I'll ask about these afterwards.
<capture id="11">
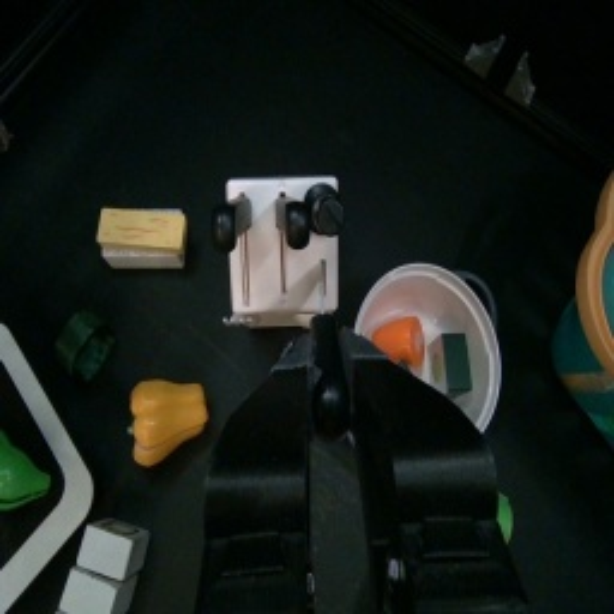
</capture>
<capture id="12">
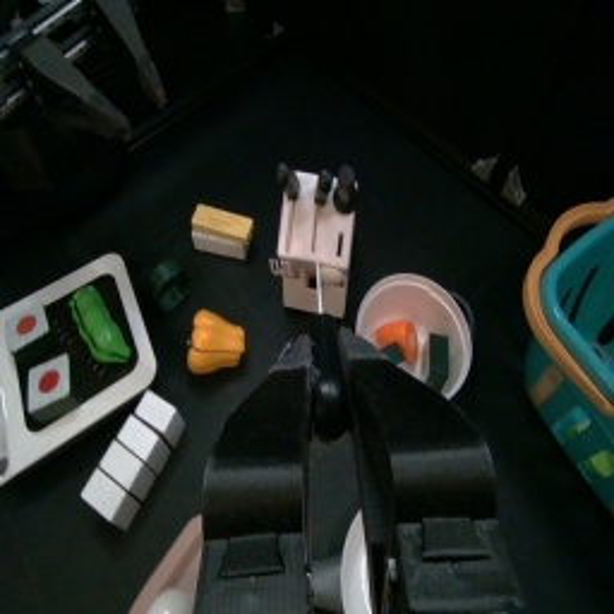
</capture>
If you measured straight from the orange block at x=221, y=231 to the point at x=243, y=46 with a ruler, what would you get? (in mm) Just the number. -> 416
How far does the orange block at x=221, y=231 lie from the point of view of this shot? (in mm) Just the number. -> 456
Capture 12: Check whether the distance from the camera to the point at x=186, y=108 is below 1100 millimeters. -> yes
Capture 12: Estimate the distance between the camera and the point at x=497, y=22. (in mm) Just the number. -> 446
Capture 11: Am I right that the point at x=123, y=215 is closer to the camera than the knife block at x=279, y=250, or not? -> no
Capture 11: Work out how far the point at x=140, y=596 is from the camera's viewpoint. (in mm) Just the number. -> 283
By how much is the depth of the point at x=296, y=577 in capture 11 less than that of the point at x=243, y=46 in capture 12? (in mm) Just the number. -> 665
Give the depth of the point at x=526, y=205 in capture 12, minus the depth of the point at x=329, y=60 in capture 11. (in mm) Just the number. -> 98
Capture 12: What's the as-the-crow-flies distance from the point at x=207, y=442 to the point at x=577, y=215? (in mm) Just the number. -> 403
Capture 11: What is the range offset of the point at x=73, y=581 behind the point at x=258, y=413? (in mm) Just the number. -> 166
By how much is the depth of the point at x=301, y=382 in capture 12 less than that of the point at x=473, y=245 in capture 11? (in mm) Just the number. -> 268
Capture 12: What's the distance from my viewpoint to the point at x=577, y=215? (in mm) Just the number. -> 367
